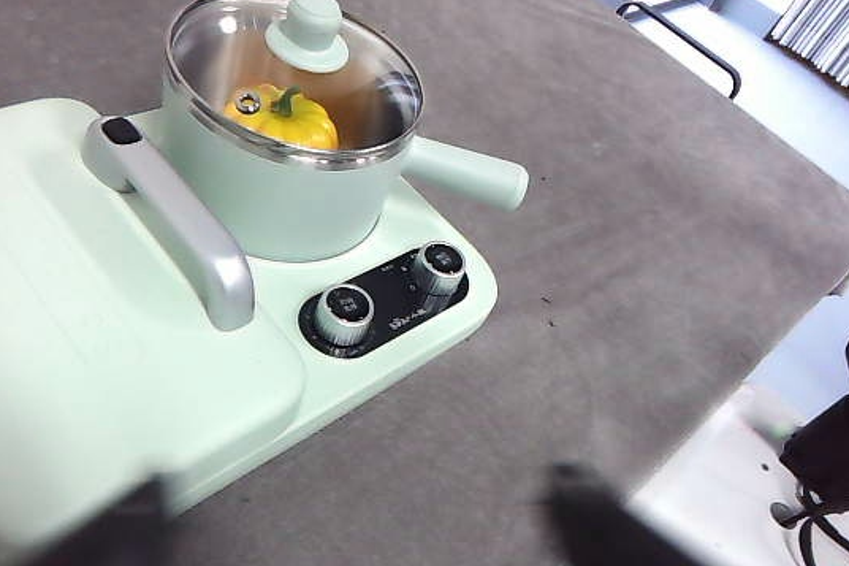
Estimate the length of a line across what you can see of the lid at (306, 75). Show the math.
Real size ≈ 15.7 cm
Edges: (167, 64), (418, 85)
Size in pixels = √((418 − 167)² + (85 − 64)²) = 252 px
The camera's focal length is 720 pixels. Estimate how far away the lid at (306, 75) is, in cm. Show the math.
Distance = focal length × real size / size in pixels = 720 × 15.7 / 252 = 44.9 cm
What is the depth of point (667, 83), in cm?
88.3
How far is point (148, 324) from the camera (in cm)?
36.3
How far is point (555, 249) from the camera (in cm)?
63.2
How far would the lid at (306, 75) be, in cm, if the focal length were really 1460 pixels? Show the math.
Distance = focal length × real size / size in pixels = 1460 × 15.7 / 252 = 91.0 cm
